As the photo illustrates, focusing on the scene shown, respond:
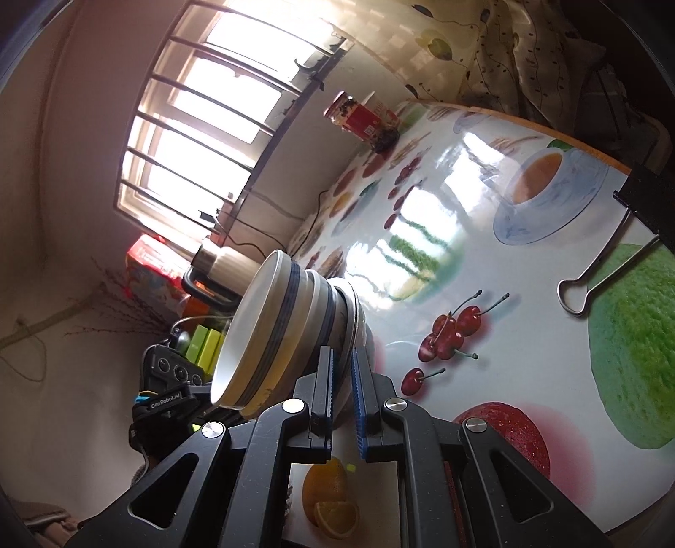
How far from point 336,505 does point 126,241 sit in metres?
1.19

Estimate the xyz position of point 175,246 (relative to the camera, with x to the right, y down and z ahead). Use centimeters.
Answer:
(-64.5, -15.9, 88.5)

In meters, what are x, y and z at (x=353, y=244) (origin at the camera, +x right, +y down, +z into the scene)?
(0.022, -0.056, 0.348)

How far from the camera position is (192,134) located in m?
0.66

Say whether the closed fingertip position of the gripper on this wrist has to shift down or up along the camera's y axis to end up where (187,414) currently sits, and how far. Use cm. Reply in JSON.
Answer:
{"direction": "down", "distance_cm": 9.0}

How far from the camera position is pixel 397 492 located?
0.361 feet

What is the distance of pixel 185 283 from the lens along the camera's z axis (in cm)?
57.4

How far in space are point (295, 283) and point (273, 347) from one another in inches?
1.46

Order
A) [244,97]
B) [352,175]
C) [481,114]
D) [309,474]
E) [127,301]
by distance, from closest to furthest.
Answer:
[309,474]
[481,114]
[352,175]
[244,97]
[127,301]

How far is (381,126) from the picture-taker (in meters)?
0.40

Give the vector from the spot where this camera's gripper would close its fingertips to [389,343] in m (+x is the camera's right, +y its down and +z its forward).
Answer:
(0.038, 0.007, 0.062)

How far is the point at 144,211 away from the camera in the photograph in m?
0.85

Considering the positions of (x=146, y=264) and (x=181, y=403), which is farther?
(x=146, y=264)

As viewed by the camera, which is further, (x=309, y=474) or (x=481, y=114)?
(x=481, y=114)

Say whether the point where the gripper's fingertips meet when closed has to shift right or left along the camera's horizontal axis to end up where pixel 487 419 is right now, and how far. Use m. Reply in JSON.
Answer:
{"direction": "right", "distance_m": 0.069}

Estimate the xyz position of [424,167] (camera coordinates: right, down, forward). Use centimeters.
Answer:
(10.2, -13.8, 26.8)

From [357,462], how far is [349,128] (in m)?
0.49

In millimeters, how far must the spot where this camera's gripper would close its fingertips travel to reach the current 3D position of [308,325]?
23

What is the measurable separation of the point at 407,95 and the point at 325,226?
1.399 ft

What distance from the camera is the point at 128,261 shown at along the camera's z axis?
2.380 feet

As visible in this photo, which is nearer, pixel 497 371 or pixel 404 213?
pixel 497 371

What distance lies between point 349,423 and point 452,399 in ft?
0.29

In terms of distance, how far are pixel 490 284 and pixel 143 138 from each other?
3.589ft

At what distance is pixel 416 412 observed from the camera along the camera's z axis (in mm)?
72

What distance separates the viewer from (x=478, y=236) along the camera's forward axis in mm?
158

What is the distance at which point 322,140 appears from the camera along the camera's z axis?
634mm

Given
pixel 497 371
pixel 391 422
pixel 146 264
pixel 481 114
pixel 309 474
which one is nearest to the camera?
pixel 391 422
